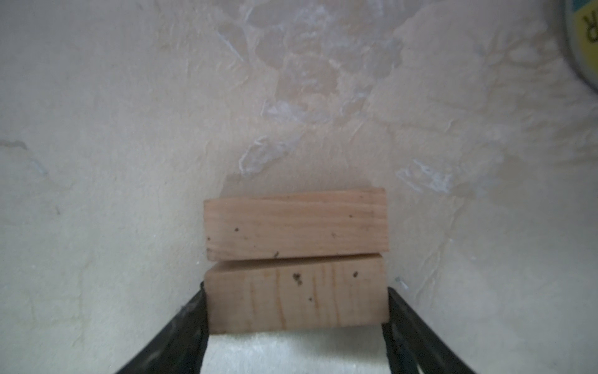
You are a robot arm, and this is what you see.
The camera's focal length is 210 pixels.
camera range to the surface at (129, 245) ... 10.6 centimetres
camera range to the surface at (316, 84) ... 10.0 centimetres
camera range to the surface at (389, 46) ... 9.8 centimetres
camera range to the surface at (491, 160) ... 9.5 centimetres
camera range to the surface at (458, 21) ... 9.6 centimetres
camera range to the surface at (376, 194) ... 8.3 centimetres
